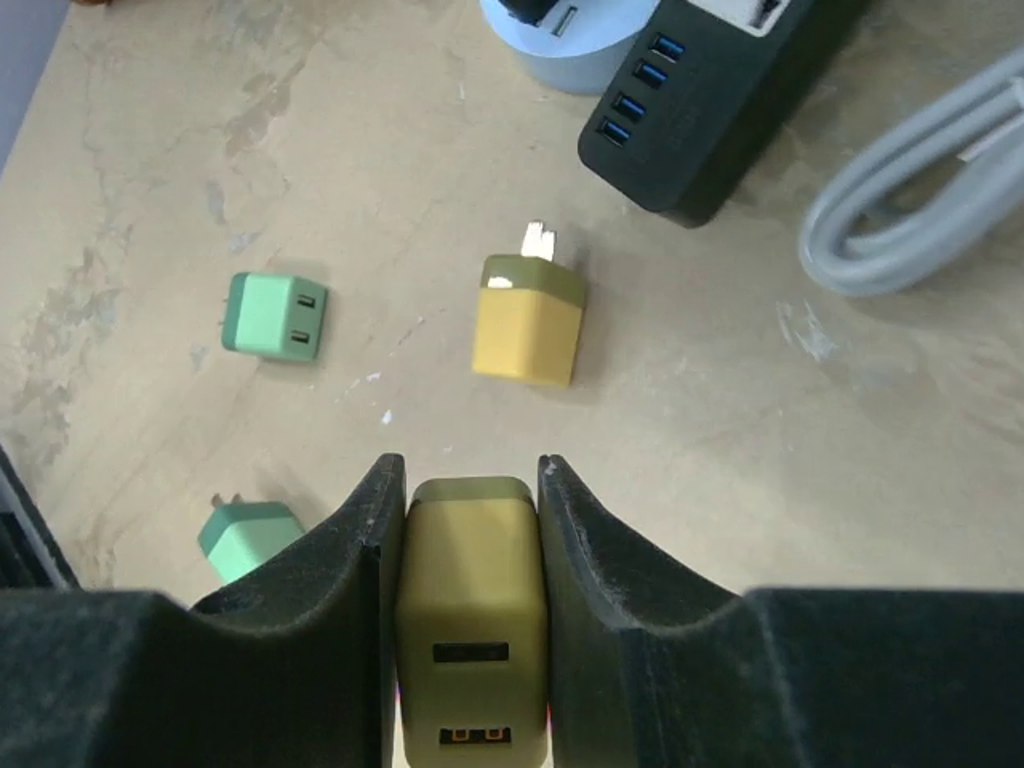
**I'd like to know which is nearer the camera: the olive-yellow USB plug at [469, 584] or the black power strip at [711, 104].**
The olive-yellow USB plug

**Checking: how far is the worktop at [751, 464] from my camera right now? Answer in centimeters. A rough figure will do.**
24 centimeters

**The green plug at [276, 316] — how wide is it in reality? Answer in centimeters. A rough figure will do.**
5 centimeters

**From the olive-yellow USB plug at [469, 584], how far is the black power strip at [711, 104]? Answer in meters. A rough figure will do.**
0.18 meters

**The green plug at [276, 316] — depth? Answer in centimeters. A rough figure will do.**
34 centimeters

